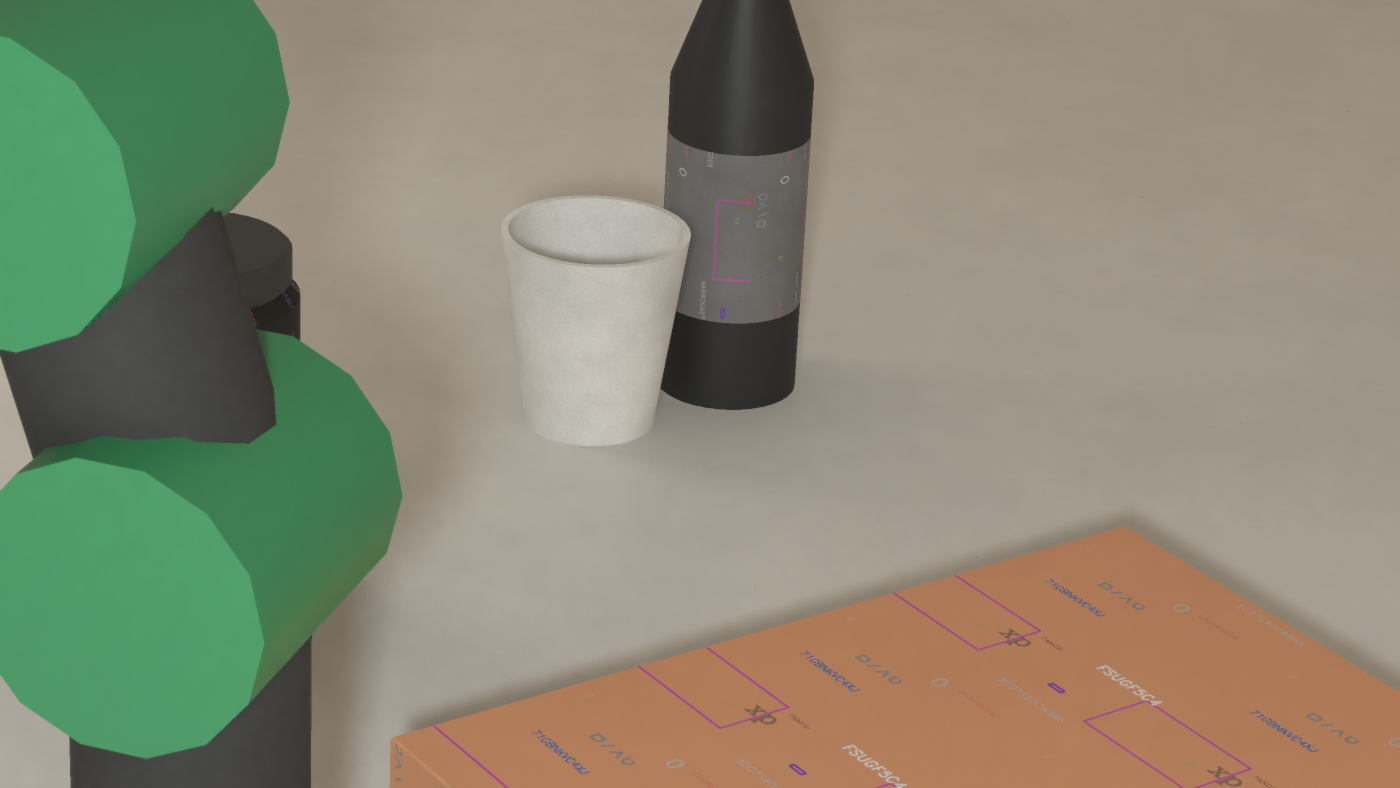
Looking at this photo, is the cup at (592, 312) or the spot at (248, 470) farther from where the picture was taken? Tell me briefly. The farther one is the cup at (592, 312).
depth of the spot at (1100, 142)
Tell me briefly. About 1.89 metres from the camera.
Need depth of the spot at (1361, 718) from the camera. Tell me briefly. Roughly 1.24 metres from the viewpoint.
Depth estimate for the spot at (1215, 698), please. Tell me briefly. 1.24 metres from the camera.
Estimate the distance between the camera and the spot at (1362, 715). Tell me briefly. 1.24 metres.
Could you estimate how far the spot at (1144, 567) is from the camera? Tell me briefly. Roughly 1.33 metres from the viewpoint.
